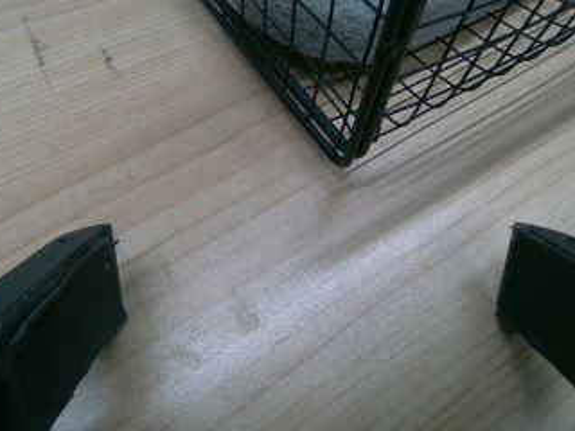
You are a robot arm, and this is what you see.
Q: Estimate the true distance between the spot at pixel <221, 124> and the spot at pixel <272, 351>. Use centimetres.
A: About 7.0 centimetres, straight-line.
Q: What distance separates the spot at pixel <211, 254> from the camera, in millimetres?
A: 104 millimetres, roughly.
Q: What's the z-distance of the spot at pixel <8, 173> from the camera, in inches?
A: The depth is 4.4 inches.
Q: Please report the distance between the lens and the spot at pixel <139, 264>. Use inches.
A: The spot at pixel <139, 264> sits about 4.0 inches away.
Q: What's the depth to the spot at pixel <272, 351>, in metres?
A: Around 0.093 metres.
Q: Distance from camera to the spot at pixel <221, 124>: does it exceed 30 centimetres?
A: no
